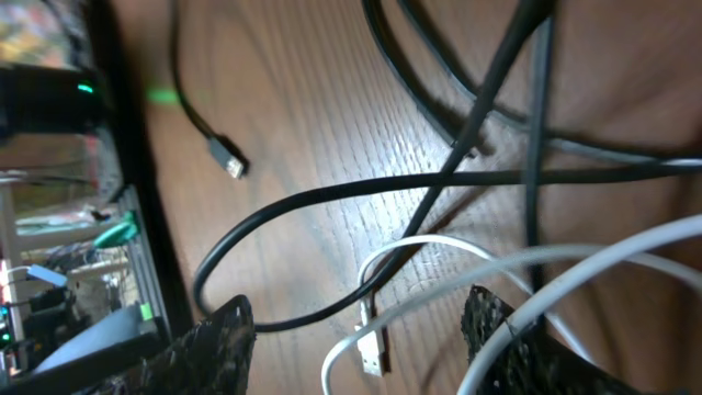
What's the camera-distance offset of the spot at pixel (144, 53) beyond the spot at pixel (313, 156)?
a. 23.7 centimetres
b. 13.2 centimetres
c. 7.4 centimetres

b. 13.2 centimetres

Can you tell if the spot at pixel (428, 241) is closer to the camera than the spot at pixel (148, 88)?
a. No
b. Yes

b. Yes

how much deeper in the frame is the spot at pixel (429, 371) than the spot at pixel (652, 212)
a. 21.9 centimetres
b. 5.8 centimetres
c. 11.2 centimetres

b. 5.8 centimetres

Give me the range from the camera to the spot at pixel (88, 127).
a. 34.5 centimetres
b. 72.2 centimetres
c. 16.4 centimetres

a. 34.5 centimetres

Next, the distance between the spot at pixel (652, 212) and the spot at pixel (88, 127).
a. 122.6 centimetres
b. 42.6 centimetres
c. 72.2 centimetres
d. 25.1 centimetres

b. 42.6 centimetres

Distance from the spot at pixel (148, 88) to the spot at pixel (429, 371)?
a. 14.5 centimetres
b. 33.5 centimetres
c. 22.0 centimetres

b. 33.5 centimetres

